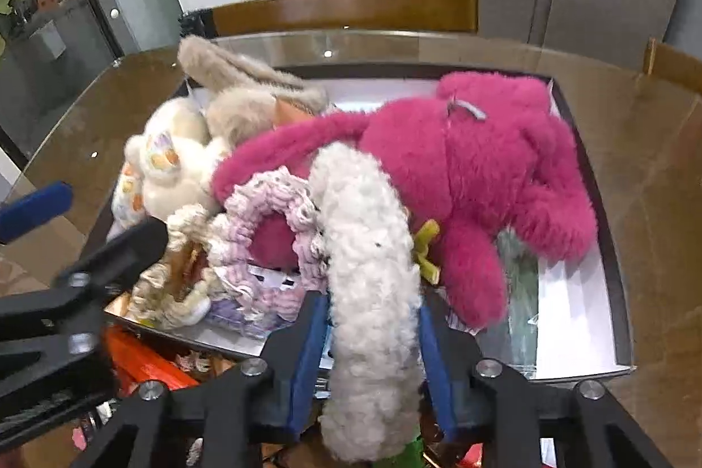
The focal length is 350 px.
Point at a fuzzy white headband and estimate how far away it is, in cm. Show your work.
Position in the image: (371, 271)
Edge pixels: (332, 304), (421, 299)
Apparent span = √((421 − 332)² + (304 − 299)²) = 89 px
Actual span ≈ 2.9 cm
Depth = focal length × actual span ÷ apparent span = 350 × 2.9 ÷ 89 = 11.4 cm
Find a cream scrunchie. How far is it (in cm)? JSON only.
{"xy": [178, 271], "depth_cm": 16.3}
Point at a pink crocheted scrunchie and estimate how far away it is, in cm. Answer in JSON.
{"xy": [263, 237], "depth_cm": 15.4}
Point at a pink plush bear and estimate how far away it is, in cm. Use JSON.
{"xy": [467, 180], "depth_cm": 14.3}
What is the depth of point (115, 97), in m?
0.36
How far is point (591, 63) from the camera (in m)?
0.31
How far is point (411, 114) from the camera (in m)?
0.16
